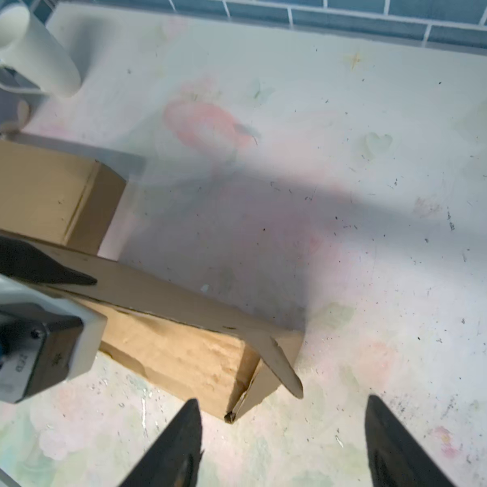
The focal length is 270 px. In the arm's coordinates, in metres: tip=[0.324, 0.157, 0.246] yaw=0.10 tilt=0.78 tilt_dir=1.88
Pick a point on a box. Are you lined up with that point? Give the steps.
Box: at (54, 193)
Going straight down, the gripper lands at: (317, 364)
Gap right in the picture ≈ -0.354 m
Gap up in the picture ≈ 0.212 m
Picture right, in the arm's axes = (cos(yaw), sin(yaw)) = (cos(0.10), sin(0.10)) = (0.995, 0.100)
Picture up, in the arm's axes = (-sin(yaw), cos(yaw)) = (-0.100, 0.995)
Move = gap right × picture right + gap up × picture up = -0.354 × (0.995, 0.100) + 0.212 × (-0.100, 0.995) = (-0.373, 0.176) m
Goal = tip + move = (0.324, 0.157) + (-0.373, 0.176) = (-0.049, 0.333) m
Distance to move = √((-0.373)² + 0.176²) = 0.412 m
Lined up (within 0.02 m)? 0.412 ≥ 0.02, so no
